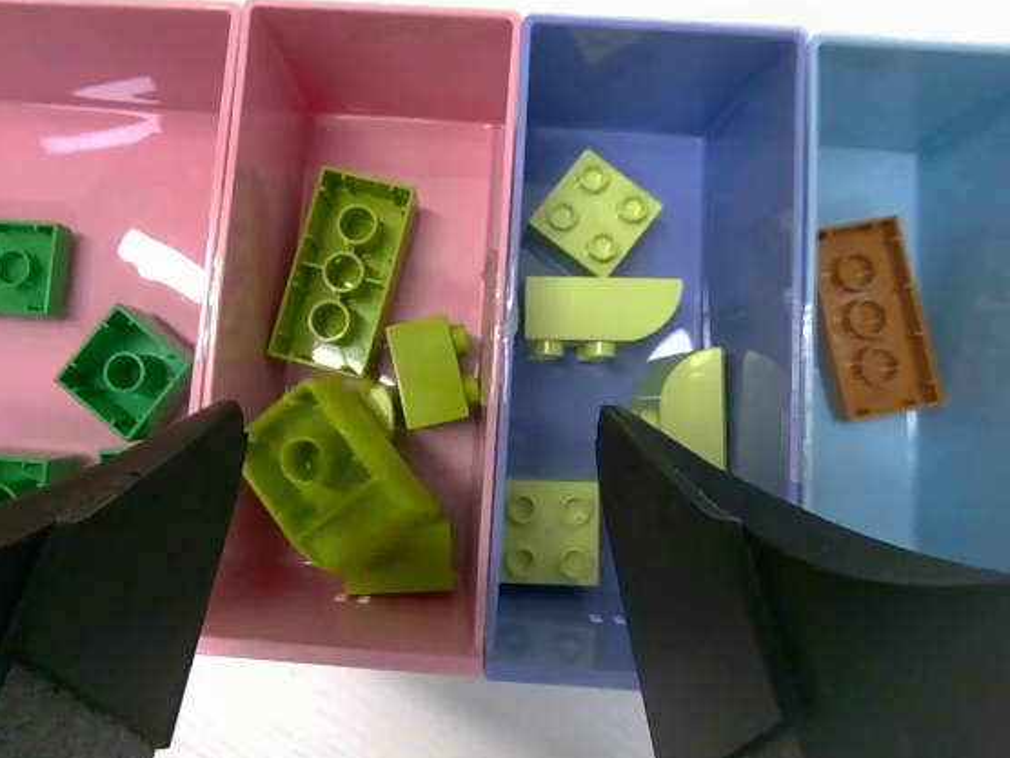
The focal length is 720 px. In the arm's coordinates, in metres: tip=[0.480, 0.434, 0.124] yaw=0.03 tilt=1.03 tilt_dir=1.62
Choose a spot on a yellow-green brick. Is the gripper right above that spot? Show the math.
Yellow-green brick: at (438, 393)
Going straight down, the gripper lands at: (433, 427)
Error right in the picture ≈ 0.001 m
Error up in the picture ≈ 0.010 m
Picture right, in the arm's axes = (cos(yaw), sin(yaw)) = (cos(0.03), sin(0.03)) = (1.000, 0.030)
Picture up, in the arm's axes = (-sin(yaw), cos(yaw)) = (-0.030, 1.000)
Move = error right × picture right + error up × picture up = 0.001 × (1.000, 0.030) + 0.010 × (-0.030, 1.000) = (0.001, 0.010) m
New position = tip + move = (0.480, 0.434) + (0.001, 0.010) = (0.481, 0.444) m
Distance to move = √(0.001² + 0.010²) = 0.010 m
Lined up (within 0.02 m)? 0.010 < 0.02, so yes
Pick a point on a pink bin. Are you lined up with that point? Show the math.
Pink bin: at (395, 93)
Going straight down, the gripper lands at: (433, 427)
Error right in the picture ≈ -0.014 m
Error up in the picture ≈ 0.108 m
Picture right, in the arm's axes = (cos(yaw), sin(yaw)) = (cos(0.03), sin(0.03)) = (1.000, 0.030)
Picture up, in the arm's axes = (-sin(yaw), cos(yaw)) = (-0.030, 1.000)
Move = error right × picture right + error up × picture up = -0.014 × (1.000, 0.030) + 0.108 × (-0.030, 1.000) = (-0.017, 0.108) m
New position = tip + move = (0.480, 0.434) + (-0.017, 0.108) = (0.463, 0.542) m
Distance to move = √((-0.017)² + 0.108²) = 0.109 m
Lined up (within 0.02 m)? 0.109 ≥ 0.02, so no
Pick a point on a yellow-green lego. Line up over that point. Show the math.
Yellow-green lego: at (596, 215)
Going straight down, the gripper lands at: (433, 427)
Error right in the picture ≈ 0.051 m
Error up in the picture ≈ 0.068 m
Picture right, in the arm's axes = (cos(yaw), sin(yaw)) = (cos(0.03), sin(0.03)) = (1.000, 0.030)
Picture up, in the arm's axes = (-sin(yaw), cos(yaw)) = (-0.030, 1.000)
Move = error right × picture right + error up × picture up = 0.051 × (1.000, 0.030) + 0.068 × (-0.030, 1.000) = (0.049, 0.070) m
New position = tip + move = (0.480, 0.434) + (0.049, 0.070) = (0.529, 0.504) m
Distance to move = √(0.049² + 0.070²) = 0.085 m
Lined up before the move (within 0.02 m)? 0.085 ≥ 0.02, so no
